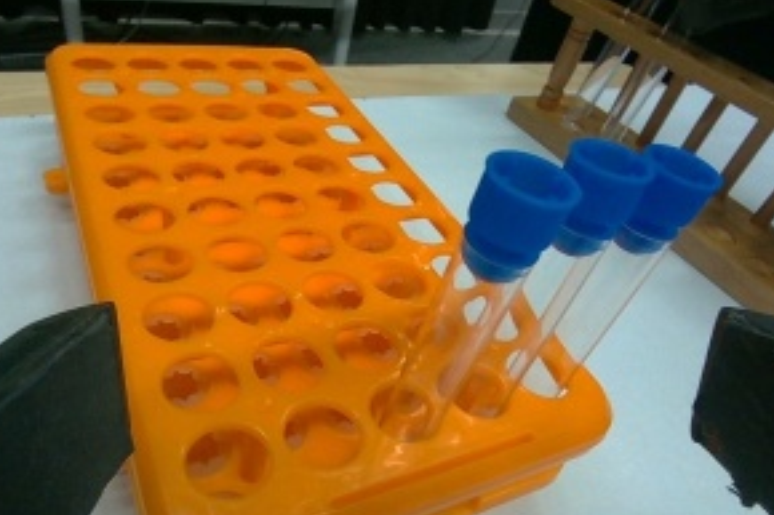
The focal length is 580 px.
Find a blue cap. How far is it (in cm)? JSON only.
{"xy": [527, 198], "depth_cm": 9.1}
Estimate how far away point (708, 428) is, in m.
0.085
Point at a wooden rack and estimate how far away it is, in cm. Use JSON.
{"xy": [772, 270], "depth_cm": 30.0}
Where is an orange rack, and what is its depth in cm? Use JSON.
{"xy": [265, 230], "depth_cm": 18.6}
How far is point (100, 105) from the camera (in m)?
0.223
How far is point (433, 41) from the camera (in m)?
2.431
